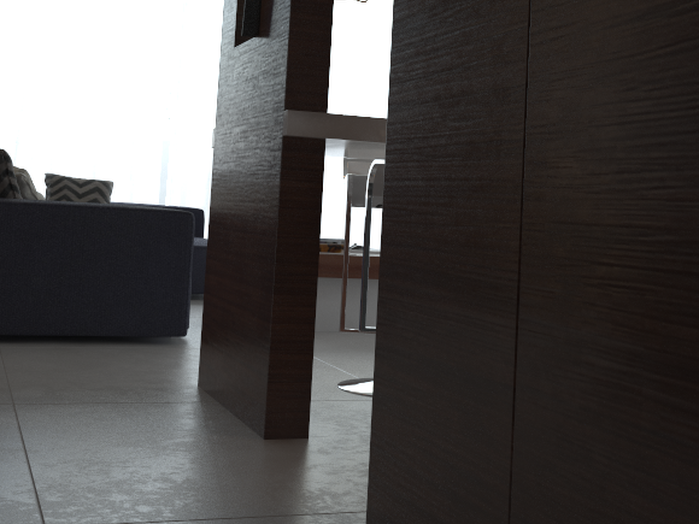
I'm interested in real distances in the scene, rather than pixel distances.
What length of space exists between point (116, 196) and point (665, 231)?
6.41 m

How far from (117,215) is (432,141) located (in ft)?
8.08

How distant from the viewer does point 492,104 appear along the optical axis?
150cm

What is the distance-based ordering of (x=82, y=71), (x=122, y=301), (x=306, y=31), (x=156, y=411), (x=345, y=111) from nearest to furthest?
(x=306, y=31), (x=156, y=411), (x=122, y=301), (x=82, y=71), (x=345, y=111)

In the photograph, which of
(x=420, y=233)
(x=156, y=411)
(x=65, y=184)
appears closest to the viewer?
(x=420, y=233)

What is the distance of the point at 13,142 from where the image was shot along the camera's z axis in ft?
22.8

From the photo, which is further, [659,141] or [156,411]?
[156,411]

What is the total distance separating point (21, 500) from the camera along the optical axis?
6.34 ft

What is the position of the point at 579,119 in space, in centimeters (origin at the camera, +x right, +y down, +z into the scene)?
(28, -17, 129)

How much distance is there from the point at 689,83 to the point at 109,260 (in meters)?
3.12

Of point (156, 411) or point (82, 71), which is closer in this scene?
point (156, 411)

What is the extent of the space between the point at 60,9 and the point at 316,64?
16.6 ft

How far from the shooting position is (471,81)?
1.56 meters

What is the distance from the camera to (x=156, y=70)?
7280 millimetres

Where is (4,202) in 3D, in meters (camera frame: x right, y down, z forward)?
(-1.23, -0.21, 3.81)

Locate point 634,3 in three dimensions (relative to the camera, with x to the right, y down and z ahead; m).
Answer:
(0.32, -0.29, 1.18)

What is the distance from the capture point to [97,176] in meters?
7.15

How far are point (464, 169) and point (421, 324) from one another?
276mm

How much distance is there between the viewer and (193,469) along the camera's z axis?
2.22 meters

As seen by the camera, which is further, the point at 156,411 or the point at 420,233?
the point at 156,411

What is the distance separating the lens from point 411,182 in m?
1.77

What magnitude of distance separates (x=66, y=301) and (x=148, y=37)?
3.73 metres

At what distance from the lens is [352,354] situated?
407 centimetres
